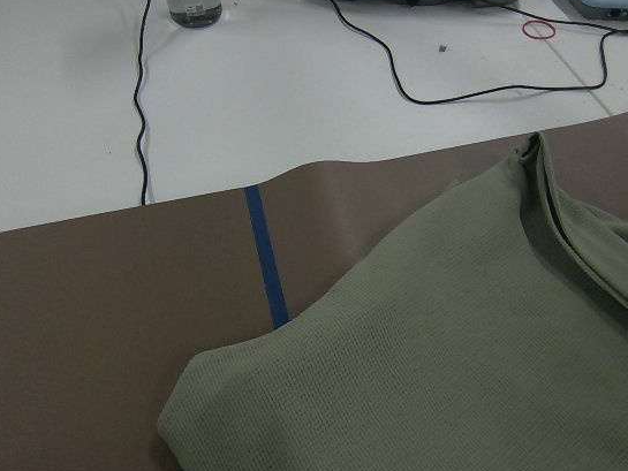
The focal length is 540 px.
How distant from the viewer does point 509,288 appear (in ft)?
1.095

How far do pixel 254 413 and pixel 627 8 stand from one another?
2.296 feet

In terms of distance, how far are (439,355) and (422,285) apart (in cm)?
4.8

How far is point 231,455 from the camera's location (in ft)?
0.908

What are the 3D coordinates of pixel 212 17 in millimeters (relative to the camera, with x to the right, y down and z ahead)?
(-134, -288, 719)

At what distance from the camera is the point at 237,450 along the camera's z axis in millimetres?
278

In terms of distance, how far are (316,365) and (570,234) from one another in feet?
0.630

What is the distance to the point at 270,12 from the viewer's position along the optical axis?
73.7cm

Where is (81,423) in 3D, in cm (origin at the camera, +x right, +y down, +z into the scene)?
(-12.6, 10.2, 29.1)

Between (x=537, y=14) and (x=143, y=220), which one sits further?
(x=537, y=14)

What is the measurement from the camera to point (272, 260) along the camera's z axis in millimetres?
353

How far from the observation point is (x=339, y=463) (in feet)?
0.894

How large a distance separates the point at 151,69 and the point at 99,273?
15.44 inches

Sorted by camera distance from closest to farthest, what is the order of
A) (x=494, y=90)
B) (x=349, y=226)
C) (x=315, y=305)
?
(x=315, y=305) < (x=349, y=226) < (x=494, y=90)

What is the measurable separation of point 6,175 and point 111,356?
339 millimetres

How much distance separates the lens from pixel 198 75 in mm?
654

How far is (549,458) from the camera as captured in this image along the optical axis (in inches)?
10.61

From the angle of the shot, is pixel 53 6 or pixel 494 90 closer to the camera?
pixel 494 90

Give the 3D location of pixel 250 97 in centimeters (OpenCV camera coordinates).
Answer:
(-7.3, -16.0, 62.7)

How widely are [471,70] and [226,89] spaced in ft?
0.966

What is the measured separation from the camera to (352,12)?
732mm

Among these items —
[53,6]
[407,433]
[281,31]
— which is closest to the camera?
[407,433]
